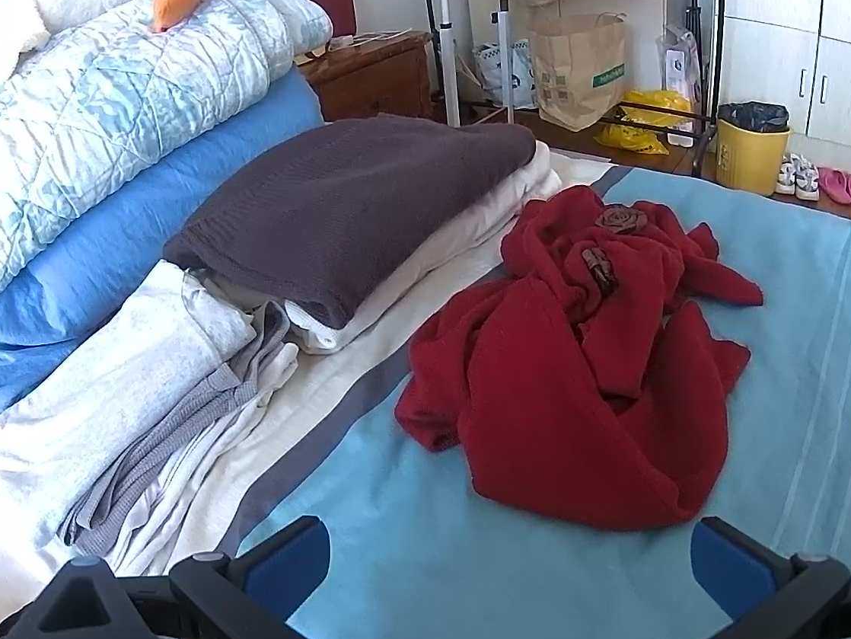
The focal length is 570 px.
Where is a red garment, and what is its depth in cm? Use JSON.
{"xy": [586, 411], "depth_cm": 34.9}
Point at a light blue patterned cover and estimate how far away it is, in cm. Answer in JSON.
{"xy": [180, 75], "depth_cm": 50.1}
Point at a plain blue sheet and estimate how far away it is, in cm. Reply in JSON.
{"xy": [78, 281], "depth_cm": 48.4}
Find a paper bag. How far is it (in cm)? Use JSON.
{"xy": [578, 54], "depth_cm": 141.5}
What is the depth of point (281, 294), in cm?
42.4
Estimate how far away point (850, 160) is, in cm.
155.3
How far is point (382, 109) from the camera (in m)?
1.229
